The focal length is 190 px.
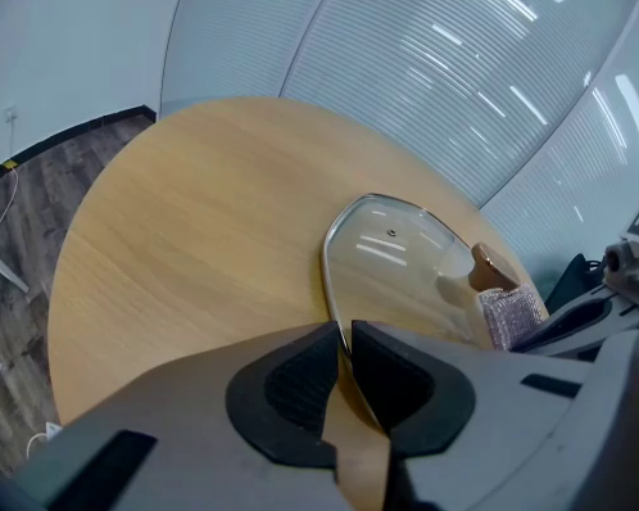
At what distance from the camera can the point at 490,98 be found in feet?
1.288

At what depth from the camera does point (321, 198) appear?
19.2 centimetres

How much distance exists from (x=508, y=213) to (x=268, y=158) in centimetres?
94.9

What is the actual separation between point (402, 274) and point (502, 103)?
81.2cm

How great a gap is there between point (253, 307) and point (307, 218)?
8.8 centimetres

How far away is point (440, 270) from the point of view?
0.643 feet

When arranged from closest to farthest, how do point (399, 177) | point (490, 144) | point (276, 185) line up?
point (276, 185), point (399, 177), point (490, 144)

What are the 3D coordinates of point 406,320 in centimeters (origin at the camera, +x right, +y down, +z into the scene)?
(6.9, 5.4, 14.6)

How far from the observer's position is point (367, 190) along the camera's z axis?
0.248 m

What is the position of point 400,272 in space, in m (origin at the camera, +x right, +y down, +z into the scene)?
(0.074, 0.017, 0.168)

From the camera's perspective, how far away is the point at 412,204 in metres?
0.274

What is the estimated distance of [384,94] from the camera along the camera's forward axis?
0.563 m

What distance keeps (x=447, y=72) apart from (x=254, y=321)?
2.881 feet

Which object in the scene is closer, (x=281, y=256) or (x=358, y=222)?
(x=281, y=256)

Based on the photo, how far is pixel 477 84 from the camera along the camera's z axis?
1.265ft

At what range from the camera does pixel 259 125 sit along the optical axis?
0.777 feet

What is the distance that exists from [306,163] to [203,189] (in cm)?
13.0

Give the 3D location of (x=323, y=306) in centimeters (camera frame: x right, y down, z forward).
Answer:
(0.3, 3.5, 13.3)

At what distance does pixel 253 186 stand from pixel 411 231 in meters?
0.185

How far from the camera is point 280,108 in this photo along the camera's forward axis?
31.8 cm

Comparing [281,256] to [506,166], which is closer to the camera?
[281,256]

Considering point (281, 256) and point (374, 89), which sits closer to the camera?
point (281, 256)

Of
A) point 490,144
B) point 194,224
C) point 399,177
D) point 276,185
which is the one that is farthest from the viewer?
point 490,144
